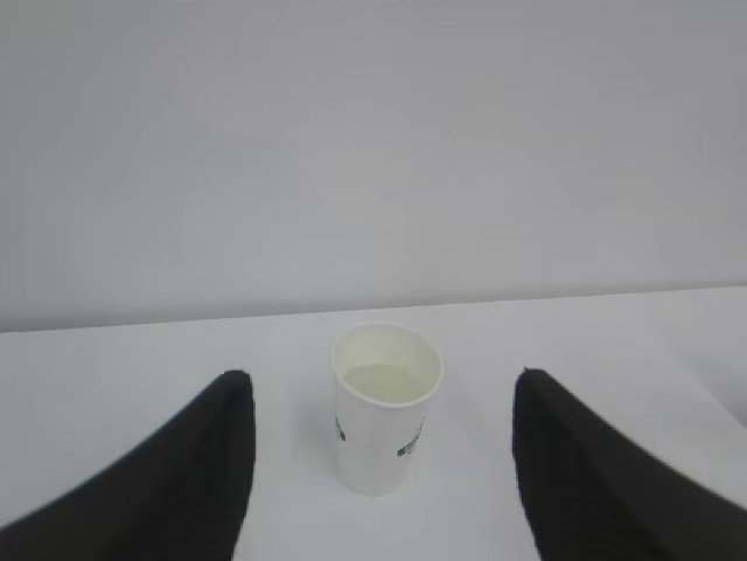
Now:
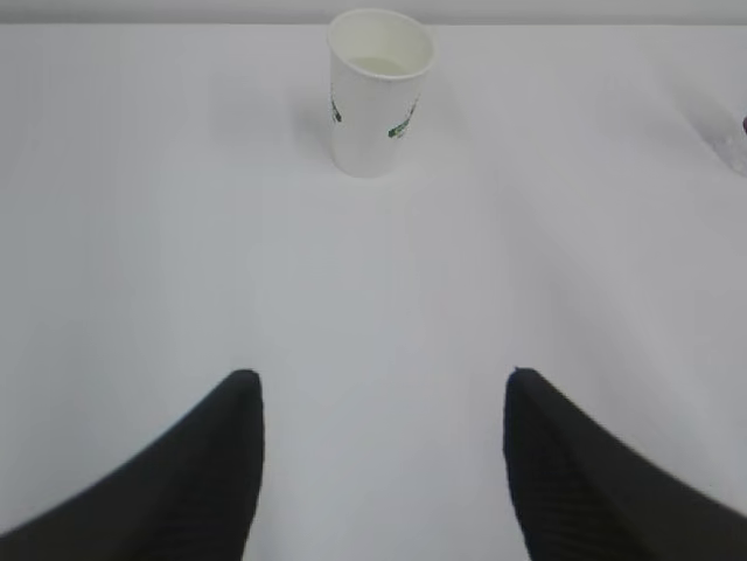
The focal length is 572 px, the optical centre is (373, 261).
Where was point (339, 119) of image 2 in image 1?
[343, 438]
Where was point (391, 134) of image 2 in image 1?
[400, 453]
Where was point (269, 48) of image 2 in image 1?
[275, 343]
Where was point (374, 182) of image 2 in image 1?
[384, 502]
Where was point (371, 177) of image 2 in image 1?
[381, 494]
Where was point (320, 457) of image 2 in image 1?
out of view
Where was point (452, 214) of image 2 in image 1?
[477, 542]
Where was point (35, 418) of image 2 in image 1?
out of view
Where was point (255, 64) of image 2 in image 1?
[259, 362]
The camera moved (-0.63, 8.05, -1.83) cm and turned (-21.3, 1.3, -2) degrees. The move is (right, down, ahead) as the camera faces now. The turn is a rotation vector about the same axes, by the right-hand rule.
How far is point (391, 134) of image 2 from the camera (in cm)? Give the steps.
Same point in image 1: (400, 453)
Lens distortion: small
With the camera's turn undone = (400, 453) rotated by (21.3, -1.3, 2) degrees = (383, 234)
Shift in y = 234 - 134 = 100 px
Pixels from centre = 234 - 261 = -27 px
Depth = (focal length · move down - pixels from centre · move ahead) / shift = (572 · 8.05 - (-27) · (-1.83)) / 100 = (4604.6 - 49.41) / 100 = 4555.19 / 100 = 45.6 cm
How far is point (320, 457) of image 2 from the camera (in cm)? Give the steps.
Same point in image 1: out of view, so can't triangulate
Estimated depth ≈ 35.5 cm
